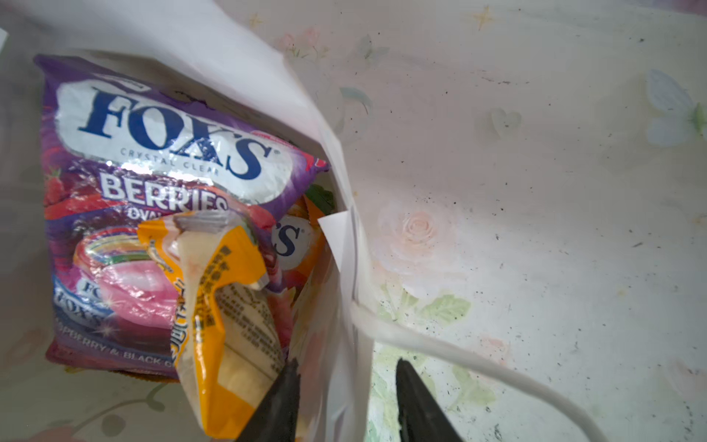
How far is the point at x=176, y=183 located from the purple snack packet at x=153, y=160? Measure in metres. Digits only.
0.012
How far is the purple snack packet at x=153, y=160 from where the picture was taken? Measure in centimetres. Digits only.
10.0
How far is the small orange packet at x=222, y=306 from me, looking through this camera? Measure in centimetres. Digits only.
9.2
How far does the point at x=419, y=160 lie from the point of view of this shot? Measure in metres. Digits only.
0.310
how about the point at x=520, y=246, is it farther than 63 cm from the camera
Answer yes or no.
No.
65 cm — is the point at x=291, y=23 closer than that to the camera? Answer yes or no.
Yes.
